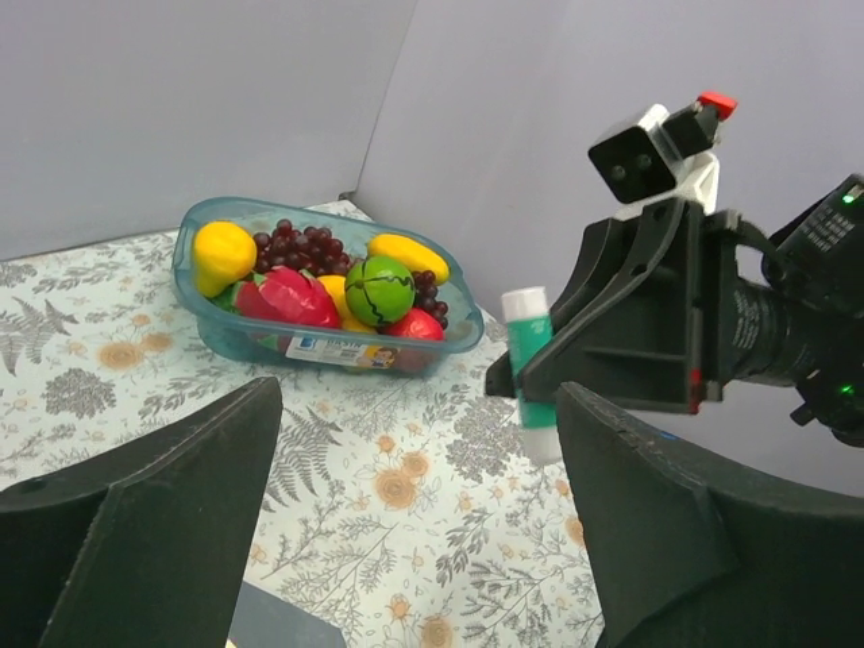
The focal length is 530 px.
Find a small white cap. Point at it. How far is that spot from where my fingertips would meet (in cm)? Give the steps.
Where the fingertips would meet: at (416, 393), depth ≈ 14.9 cm
Small white cap: at (520, 304), depth ≈ 22.7 cm
Ahead = object depth - fingertip depth = 22.7 - 14.9 = 7.8 cm
Right of the fingertips ≈ 4.4 cm
Down from the fingertips ≈ -2.8 cm
Distance = √(ahead² + right² + down²) = √(7.8² + 4.4² + (-2.8)²) = 9.4 cm
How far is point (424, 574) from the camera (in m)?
0.48
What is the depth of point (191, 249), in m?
0.59
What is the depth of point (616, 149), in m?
0.29
